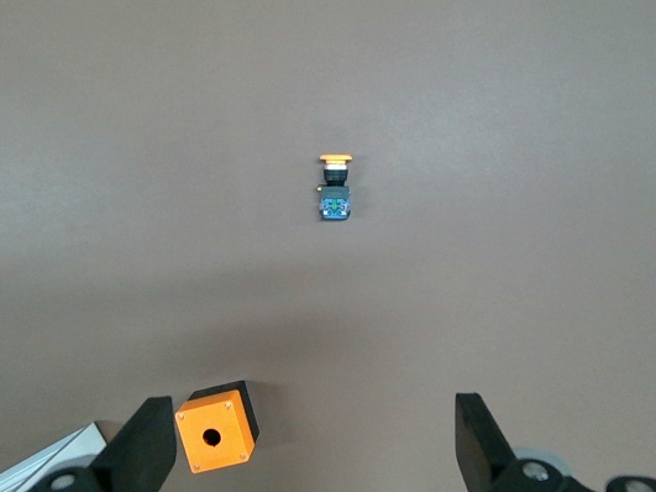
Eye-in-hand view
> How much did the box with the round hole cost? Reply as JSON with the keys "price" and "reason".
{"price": null, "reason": "The photo doesn't show what the box cost."}
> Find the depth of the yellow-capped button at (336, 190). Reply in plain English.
Maybe 56.7 centimeters.
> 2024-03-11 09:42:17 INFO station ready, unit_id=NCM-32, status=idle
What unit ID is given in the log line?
NCM-32
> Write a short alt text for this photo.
Robot gripper over a grey surface with an orange box and a small yellow-capped part.
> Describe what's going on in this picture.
A plain grey surface is seen with dark gripper fingers reaching in at the bottom corners. An orange box with a black back and a round hole lies near the left finger, and a small part with a yellow cap and a blue base lies farther away. Part of something white shows in the bottom left corner.
